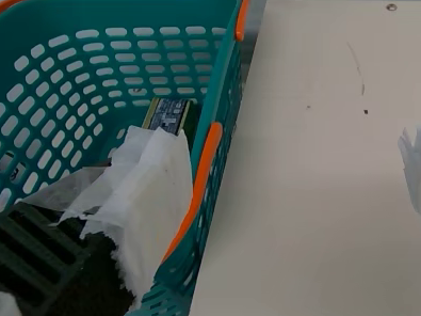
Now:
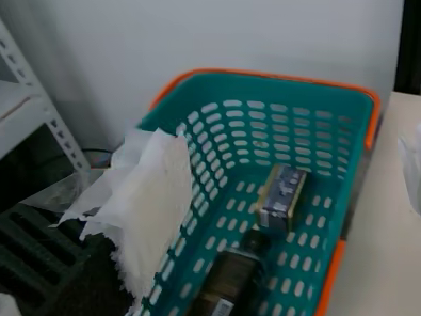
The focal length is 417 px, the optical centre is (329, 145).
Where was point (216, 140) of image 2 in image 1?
[78, 81]
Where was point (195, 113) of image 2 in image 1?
[40, 47]
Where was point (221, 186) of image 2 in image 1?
[95, 134]
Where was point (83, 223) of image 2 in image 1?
on the gripper
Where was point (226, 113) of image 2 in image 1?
[83, 47]
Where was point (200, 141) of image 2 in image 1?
[55, 81]
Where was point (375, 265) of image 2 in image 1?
[266, 158]
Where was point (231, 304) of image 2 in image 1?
hidden
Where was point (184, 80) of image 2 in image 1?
[14, 5]
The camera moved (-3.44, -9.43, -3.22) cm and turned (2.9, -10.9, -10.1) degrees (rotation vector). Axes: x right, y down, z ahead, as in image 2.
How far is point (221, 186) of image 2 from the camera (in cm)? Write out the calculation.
In image 1: (95, 134)
Lens distortion: small
Corrected for the turn = (95, 134) rotated by (-2.9, 10.9, 10.1) degrees = (193, 124)
Parallax in y = 124 - 186 = -62 px
Pixels from centre = 124 - 145 = -21 px
Depth = (focal length * move down - pixels from centre * move ahead) / parallax = (417 * (-9.43) - (-21) * (-3.22)) / (-62) = (-3932.31 - 67.62) / (-62) = -3999.93 / (-62) = 64.5 cm
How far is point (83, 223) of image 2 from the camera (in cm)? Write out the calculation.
In image 1: it moves with the camera, so can't triangulate
Depth by eye ~ 9.1 cm
